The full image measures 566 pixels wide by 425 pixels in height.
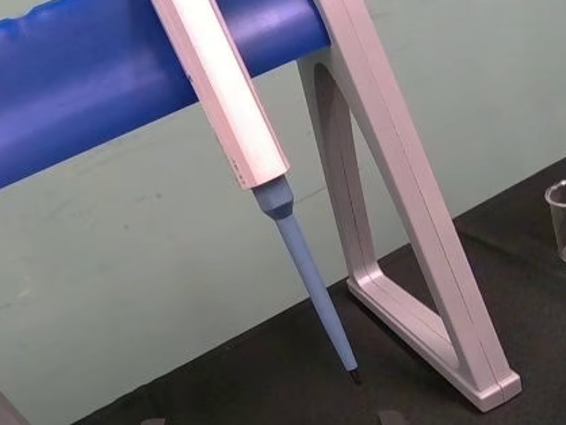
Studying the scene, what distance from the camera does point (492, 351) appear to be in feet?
0.858

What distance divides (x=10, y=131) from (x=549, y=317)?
0.982 feet

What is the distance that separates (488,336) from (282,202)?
0.122m

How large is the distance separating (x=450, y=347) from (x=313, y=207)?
41.6cm

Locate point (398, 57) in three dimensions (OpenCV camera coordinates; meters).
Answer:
(0.148, -0.200, 0.708)

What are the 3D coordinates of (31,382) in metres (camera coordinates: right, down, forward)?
(-0.314, 0.213, 0.646)

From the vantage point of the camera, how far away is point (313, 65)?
0.296m

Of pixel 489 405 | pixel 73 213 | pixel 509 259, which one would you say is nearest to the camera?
pixel 489 405

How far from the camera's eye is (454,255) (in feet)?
0.836

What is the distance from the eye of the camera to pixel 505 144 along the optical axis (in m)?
0.807

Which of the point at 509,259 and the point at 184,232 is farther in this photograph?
the point at 184,232

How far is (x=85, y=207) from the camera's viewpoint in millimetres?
616

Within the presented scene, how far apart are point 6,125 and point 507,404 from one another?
0.895ft

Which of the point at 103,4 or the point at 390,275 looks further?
the point at 390,275

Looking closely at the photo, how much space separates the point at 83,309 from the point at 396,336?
17.33 inches

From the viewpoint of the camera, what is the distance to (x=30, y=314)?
2.049 feet

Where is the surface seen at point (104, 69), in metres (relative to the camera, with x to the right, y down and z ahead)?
(-0.082, -0.066, 0.244)

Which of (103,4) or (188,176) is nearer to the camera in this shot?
(103,4)

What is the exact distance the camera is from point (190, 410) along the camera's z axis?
355 mm

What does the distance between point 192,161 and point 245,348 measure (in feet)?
1.018

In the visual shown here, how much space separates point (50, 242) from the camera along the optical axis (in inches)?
24.16

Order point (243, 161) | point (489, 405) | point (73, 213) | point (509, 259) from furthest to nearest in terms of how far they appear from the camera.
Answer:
1. point (73, 213)
2. point (509, 259)
3. point (489, 405)
4. point (243, 161)

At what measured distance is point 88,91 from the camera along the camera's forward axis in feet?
0.796
